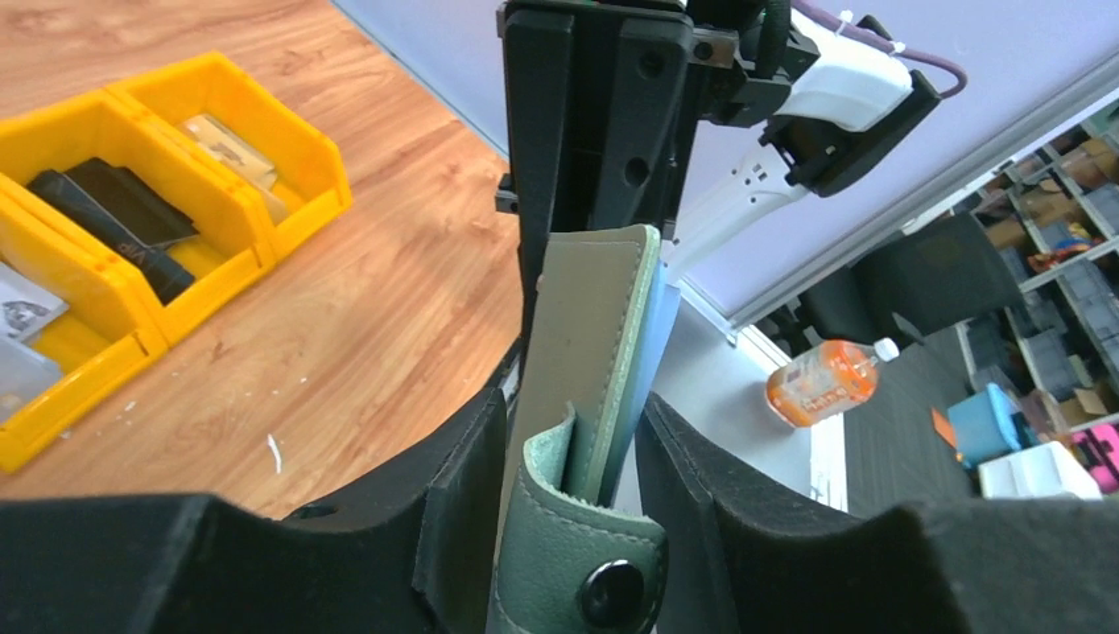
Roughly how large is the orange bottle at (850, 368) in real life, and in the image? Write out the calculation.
Actual size ≈ 20.4 cm
Opposite edges: (771, 405), (896, 348)
Apparent size = √((896 - 771)² + (405 - 348)²) = 137 px
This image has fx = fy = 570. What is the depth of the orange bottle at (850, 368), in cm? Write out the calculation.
Distance = focal length · actual size / apparent size = 570 · 20.4 / 137 = 84.9 cm
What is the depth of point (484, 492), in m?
0.122
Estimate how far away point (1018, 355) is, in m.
4.264
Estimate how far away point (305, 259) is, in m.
0.572
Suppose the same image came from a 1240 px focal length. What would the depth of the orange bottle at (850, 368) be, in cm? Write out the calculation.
Distance = focal length · actual size / apparent size = 1240 · 20.4 / 137 = 184.6 cm
